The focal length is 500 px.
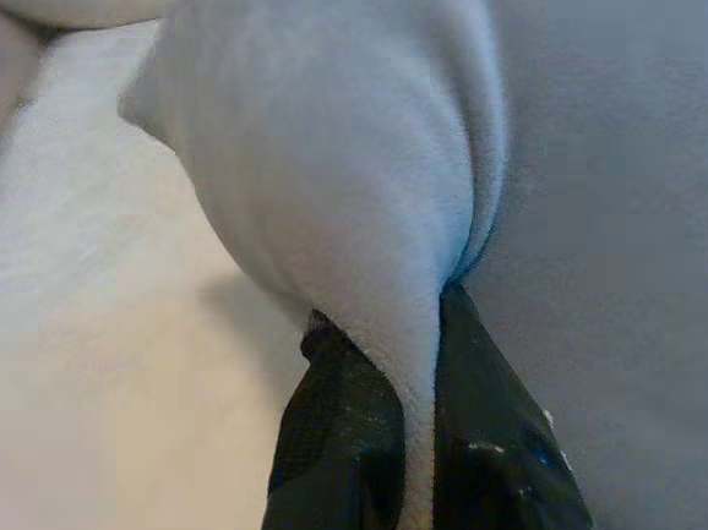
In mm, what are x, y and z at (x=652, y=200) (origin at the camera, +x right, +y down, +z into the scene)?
(55, -12, 91)

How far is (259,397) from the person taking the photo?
32.3cm

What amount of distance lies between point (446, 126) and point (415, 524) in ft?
0.20

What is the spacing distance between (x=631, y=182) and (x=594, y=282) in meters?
0.02

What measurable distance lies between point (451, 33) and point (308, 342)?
5.9 centimetres

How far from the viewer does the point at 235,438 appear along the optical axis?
11.95 inches

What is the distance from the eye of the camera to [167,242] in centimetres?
45.5

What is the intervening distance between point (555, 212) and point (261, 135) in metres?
0.06

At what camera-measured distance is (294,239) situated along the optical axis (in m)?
0.08

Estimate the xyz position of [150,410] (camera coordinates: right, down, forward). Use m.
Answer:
(-0.133, 0.096, 0.323)

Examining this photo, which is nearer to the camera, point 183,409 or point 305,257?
point 305,257

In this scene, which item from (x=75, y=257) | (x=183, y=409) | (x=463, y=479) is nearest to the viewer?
(x=463, y=479)

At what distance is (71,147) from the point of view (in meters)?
0.62

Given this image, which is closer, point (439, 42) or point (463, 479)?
point (463, 479)

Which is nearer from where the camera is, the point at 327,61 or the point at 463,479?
the point at 463,479

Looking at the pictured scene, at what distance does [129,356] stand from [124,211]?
0.656ft

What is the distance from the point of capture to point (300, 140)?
0.270 ft

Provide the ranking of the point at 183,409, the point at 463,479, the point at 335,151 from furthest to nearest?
the point at 183,409, the point at 335,151, the point at 463,479

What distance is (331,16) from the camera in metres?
0.09

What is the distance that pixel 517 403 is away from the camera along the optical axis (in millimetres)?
61

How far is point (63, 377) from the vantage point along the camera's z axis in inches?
13.85

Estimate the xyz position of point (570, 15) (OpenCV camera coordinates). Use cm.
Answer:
(3.9, -4.5, 9.0)
